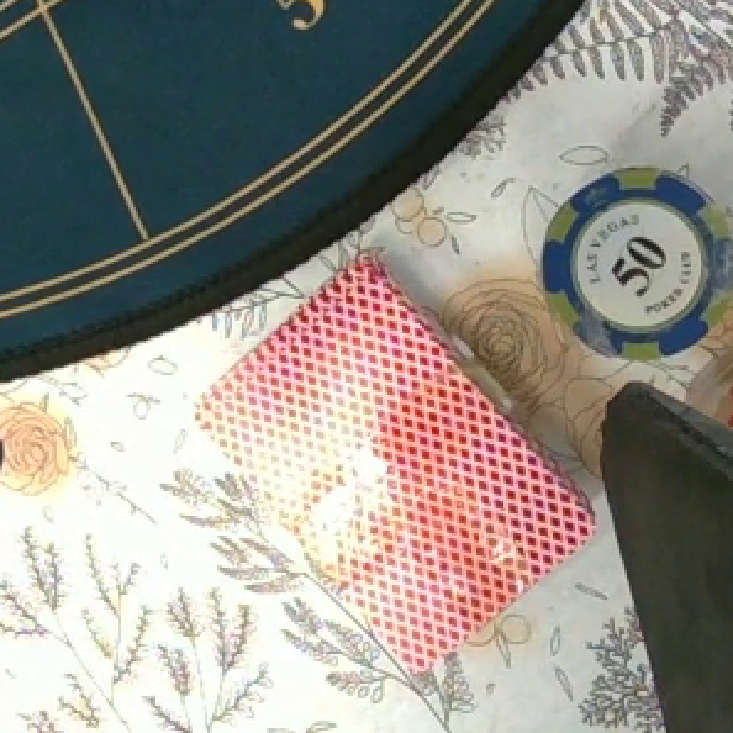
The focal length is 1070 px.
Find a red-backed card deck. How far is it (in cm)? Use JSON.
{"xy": [403, 480], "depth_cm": 27.9}
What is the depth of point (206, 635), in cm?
31.1
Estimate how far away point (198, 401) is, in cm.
29.2
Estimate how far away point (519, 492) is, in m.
0.274
